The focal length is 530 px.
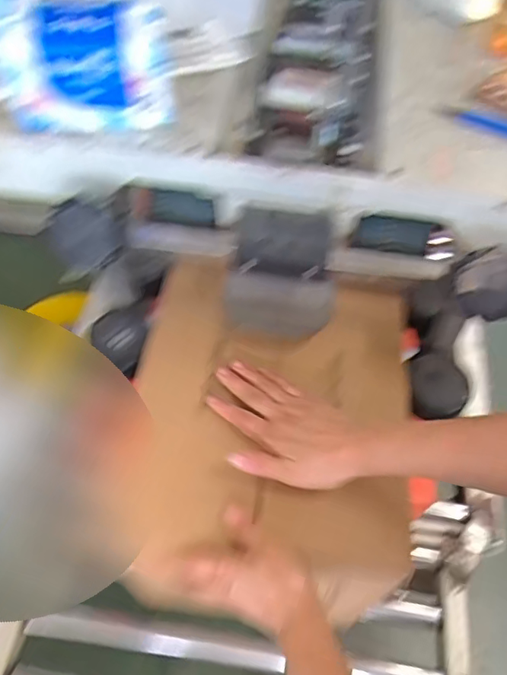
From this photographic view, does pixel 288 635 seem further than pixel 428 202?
No

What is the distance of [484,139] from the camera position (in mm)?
551

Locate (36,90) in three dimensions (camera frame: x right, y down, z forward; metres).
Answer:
(-0.194, -0.221, 0.496)

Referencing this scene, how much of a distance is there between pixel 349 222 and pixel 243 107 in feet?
0.648

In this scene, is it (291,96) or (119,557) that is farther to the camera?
(119,557)

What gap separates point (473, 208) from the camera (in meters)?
0.501

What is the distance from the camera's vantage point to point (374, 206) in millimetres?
522

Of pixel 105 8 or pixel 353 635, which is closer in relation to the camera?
pixel 105 8

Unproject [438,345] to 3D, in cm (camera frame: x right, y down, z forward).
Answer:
(21.0, 0.9, 58.8)

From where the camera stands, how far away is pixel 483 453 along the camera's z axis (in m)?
0.365

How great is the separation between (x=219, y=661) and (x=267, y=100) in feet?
2.171

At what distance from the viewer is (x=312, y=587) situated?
36.5 centimetres

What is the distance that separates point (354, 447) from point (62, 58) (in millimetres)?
420

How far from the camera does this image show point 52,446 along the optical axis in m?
0.827

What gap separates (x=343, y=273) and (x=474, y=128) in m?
0.221

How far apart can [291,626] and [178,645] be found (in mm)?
367

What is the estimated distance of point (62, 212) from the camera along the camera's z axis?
473 millimetres

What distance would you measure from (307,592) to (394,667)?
38.1 cm

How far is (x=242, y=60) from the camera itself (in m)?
0.621

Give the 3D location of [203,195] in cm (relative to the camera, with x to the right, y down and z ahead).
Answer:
(-5.0, -14.4, 54.7)

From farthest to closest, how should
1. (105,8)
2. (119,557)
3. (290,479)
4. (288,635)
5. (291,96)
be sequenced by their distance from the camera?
(119,557) > (291,96) > (105,8) > (290,479) > (288,635)

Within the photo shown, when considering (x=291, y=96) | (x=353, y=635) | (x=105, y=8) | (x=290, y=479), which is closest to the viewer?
(x=290, y=479)

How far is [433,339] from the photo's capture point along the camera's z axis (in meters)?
0.599
